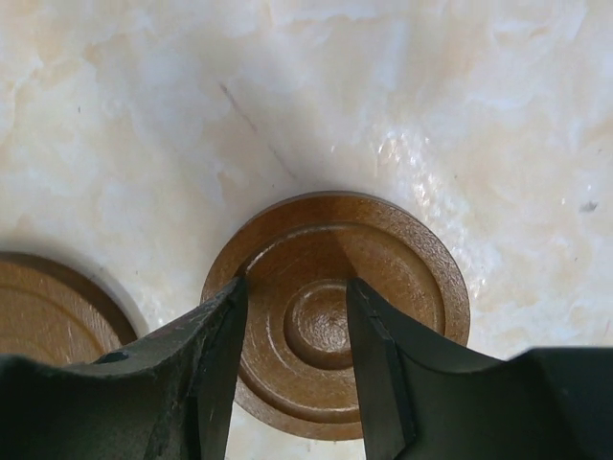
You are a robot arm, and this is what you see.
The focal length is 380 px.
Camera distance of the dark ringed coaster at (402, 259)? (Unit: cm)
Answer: About 15.0 centimeters.
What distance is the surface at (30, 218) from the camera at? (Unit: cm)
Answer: About 15.4 centimeters.
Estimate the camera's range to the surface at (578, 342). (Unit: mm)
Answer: About 164 millimeters.
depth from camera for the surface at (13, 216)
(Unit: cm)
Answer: About 15.4 centimeters.
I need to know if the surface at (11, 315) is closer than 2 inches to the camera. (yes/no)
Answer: No.
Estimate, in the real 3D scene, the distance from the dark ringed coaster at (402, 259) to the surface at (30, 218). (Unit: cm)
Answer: About 15.4 centimeters.
